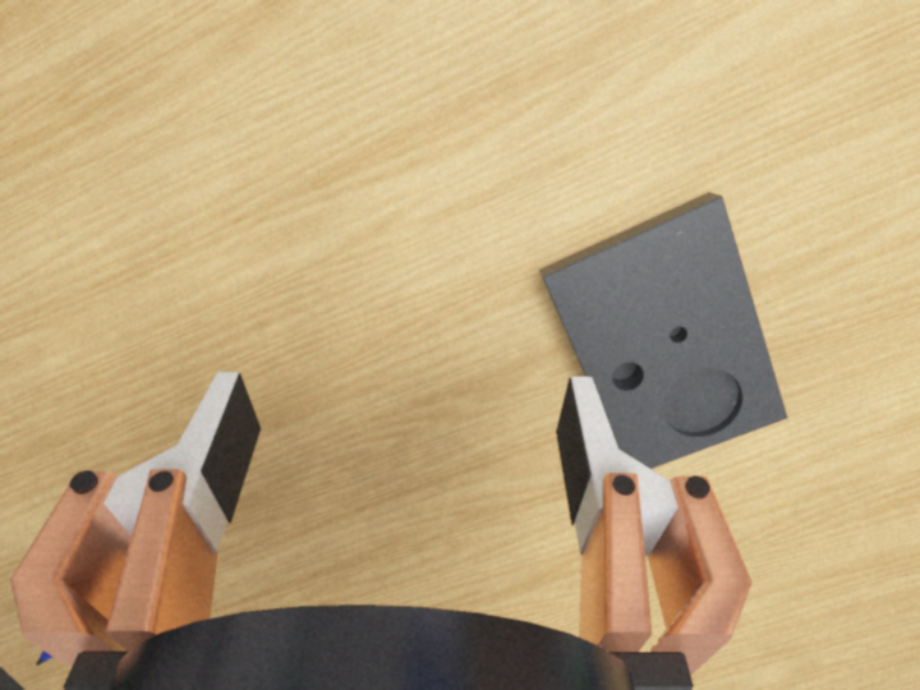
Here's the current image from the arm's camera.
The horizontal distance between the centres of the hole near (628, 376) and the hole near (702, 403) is 31 millimetres.
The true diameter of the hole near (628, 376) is 12 millimetres.
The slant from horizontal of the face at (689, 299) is 0°.
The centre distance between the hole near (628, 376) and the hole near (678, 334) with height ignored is 23 millimetres.
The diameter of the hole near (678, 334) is 6 millimetres.
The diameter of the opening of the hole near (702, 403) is 29 millimetres.
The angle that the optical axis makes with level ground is 68°.
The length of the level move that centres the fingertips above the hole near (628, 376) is 76 millimetres.
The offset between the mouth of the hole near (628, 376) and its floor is 10 millimetres.
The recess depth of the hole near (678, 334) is 7 millimetres.
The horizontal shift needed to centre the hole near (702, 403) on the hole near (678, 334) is 30 millimetres.
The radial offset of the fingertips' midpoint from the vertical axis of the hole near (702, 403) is 107 millimetres.
